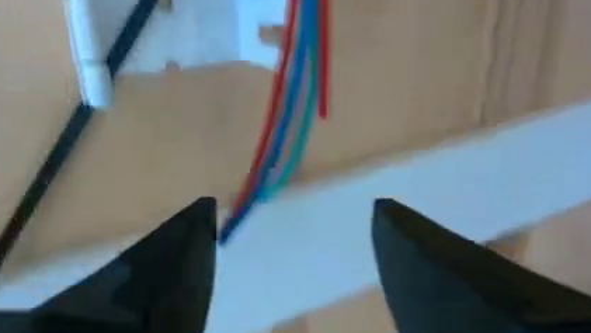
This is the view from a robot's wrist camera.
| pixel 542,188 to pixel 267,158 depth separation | 0.07m. |
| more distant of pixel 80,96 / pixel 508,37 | Pixel 508,37. |
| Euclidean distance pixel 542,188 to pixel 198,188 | 0.17m. |
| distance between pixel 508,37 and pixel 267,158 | 0.12m. |
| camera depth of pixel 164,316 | 0.06m. |
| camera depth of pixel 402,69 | 0.18m. |
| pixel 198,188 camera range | 0.16m. |
